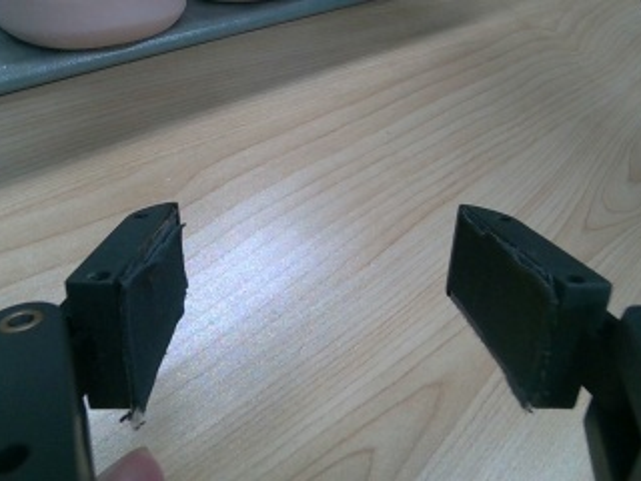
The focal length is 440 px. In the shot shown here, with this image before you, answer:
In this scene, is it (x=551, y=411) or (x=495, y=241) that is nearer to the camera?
(x=495, y=241)

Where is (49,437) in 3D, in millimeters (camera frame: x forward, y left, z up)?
(47, 31, -23)

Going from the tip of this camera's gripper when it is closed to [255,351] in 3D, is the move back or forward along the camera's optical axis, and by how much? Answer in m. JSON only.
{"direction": "forward", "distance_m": 0.042}

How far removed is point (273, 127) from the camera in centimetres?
21.3

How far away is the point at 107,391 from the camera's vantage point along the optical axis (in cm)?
7.3

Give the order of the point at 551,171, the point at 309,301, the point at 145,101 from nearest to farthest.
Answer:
the point at 309,301 → the point at 145,101 → the point at 551,171

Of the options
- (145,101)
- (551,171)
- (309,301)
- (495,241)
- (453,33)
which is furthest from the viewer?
(453,33)

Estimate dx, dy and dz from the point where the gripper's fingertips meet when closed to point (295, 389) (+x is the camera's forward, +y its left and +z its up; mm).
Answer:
(40, 11, -50)

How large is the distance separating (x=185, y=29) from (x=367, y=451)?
0.21 metres

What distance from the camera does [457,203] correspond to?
0.745ft

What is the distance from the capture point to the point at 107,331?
0.228 feet

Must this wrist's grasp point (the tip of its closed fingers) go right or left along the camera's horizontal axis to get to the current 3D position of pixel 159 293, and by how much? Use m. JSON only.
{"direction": "left", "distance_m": 0.034}

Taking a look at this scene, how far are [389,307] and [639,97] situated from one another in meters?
0.32

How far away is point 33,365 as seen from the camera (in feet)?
0.19

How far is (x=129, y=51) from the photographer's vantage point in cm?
19.7

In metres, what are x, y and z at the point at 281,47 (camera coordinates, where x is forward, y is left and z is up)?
(0.246, 0.023, 0.110)

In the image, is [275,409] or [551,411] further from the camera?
[551,411]

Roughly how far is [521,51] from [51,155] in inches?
12.87

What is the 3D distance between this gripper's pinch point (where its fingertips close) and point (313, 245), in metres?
0.07

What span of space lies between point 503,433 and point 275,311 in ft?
0.32

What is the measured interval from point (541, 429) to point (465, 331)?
4.6 centimetres

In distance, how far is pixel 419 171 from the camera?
0.23 m

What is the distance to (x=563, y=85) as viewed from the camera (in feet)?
1.08

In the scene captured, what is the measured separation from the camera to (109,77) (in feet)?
0.64

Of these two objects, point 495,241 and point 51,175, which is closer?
point 495,241

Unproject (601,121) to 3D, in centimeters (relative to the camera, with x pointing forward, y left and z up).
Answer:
(31.9, -19.8, 8.4)

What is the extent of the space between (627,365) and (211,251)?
0.14 m
